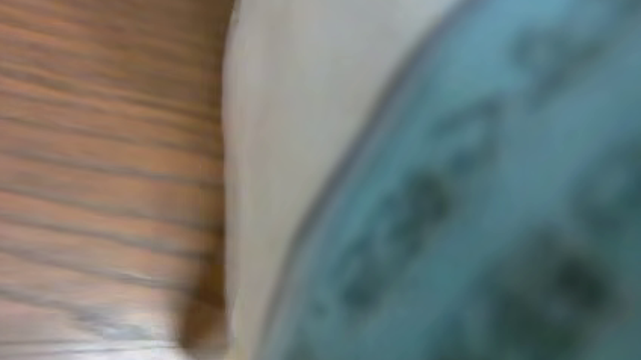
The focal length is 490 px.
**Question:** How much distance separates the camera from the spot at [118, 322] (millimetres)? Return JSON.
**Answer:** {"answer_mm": 186}

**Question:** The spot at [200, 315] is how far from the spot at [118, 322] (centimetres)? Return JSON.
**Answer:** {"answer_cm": 3.0}

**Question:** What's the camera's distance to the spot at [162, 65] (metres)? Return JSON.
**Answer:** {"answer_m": 0.186}

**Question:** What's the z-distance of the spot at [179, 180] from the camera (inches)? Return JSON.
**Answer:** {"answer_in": 7.5}

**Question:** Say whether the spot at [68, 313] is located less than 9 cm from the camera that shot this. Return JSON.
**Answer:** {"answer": false}

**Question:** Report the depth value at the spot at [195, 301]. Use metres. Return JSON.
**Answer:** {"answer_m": 0.193}

